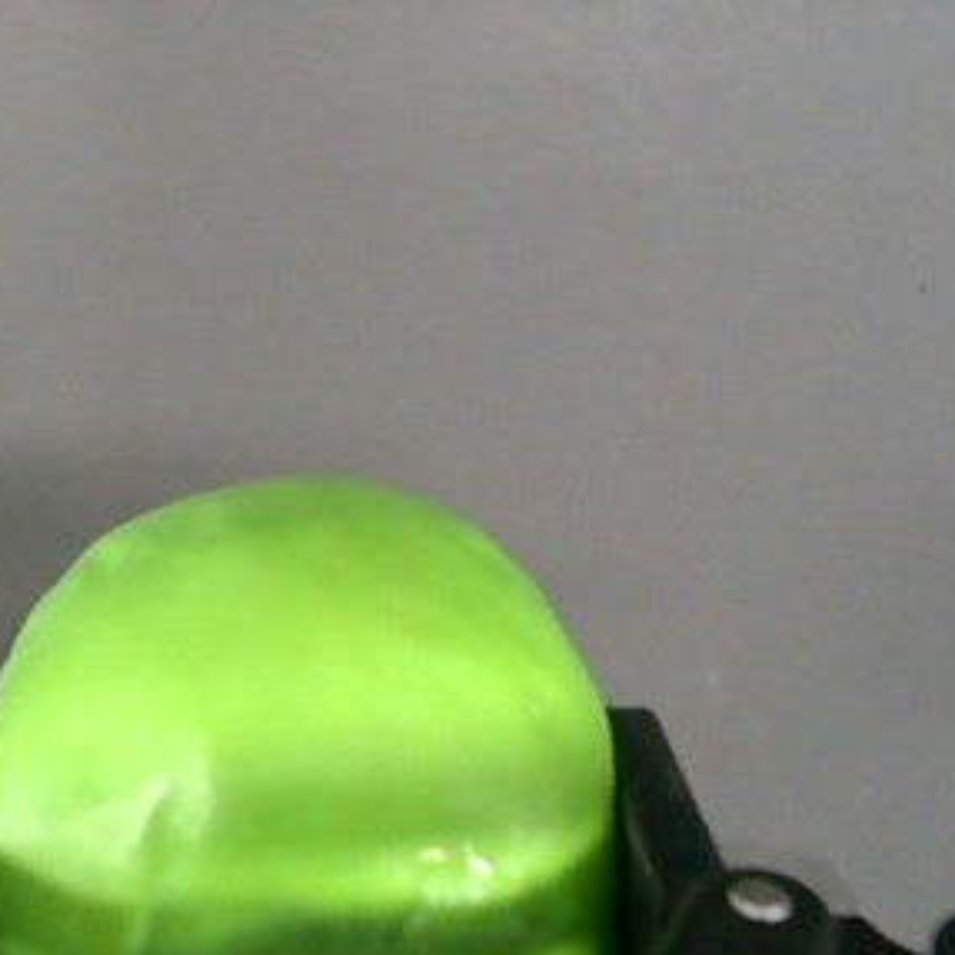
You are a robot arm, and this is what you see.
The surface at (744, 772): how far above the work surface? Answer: about 0.0 cm
